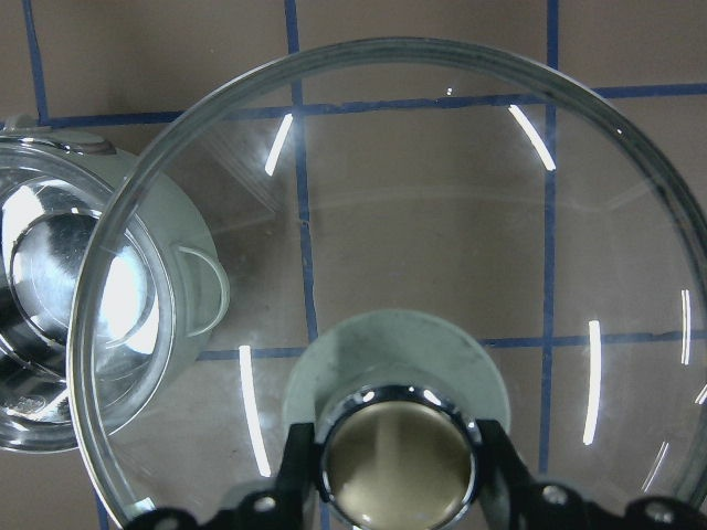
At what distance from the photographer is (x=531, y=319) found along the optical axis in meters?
0.515

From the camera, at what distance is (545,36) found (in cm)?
46.5

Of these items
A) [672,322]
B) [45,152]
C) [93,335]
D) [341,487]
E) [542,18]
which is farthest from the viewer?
[672,322]

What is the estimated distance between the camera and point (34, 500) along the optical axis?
561 mm

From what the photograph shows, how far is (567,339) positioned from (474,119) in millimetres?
239

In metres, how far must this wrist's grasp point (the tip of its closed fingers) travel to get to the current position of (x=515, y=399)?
0.408

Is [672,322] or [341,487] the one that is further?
[672,322]

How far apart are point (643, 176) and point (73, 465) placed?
60.9cm

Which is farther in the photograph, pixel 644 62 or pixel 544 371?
pixel 544 371

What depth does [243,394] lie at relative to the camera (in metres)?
0.534

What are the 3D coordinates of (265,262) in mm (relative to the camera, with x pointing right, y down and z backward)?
(-94, 1, -508)

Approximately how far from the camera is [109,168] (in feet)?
1.267

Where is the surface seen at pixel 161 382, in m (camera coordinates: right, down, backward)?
(-0.154, 0.094, -0.397)

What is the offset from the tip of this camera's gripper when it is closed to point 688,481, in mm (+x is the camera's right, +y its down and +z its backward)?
(117, 26, -38)

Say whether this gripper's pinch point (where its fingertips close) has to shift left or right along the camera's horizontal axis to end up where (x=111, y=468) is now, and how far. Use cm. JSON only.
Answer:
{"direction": "left", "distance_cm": 11.0}

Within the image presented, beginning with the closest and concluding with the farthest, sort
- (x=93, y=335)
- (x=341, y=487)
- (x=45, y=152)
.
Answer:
(x=341, y=487) → (x=93, y=335) → (x=45, y=152)

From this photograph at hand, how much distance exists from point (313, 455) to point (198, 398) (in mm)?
432

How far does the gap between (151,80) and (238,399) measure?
0.327m

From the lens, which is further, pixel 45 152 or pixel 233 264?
pixel 233 264

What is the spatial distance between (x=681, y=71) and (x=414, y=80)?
0.245 metres

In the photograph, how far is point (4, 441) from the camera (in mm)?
410

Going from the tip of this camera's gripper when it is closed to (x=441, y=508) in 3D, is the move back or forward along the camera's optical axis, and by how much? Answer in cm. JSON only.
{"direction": "back", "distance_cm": 2.6}

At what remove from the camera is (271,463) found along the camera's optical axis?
0.548 meters

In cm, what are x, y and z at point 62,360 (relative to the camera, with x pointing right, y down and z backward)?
(-27.9, 9.3, -47.7)

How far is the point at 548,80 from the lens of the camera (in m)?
0.177

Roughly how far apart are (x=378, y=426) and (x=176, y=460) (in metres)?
0.492

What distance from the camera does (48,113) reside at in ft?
1.589
